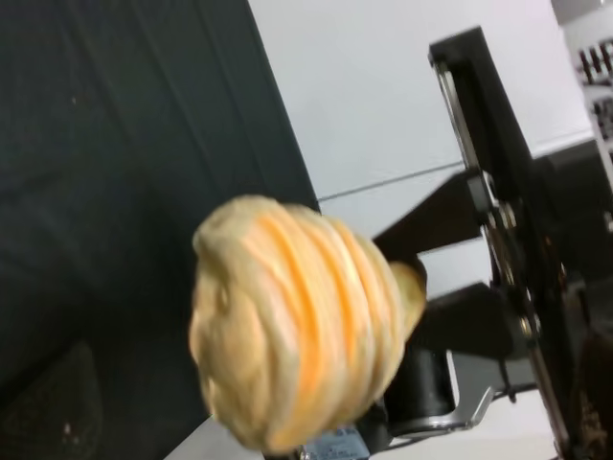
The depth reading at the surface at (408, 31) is 70.3 cm.
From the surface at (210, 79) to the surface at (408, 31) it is 27.8 cm.
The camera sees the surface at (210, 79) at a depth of 55.3 cm.
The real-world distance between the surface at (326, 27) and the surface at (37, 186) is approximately 46.1 cm.
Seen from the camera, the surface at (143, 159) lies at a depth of 43.8 cm.
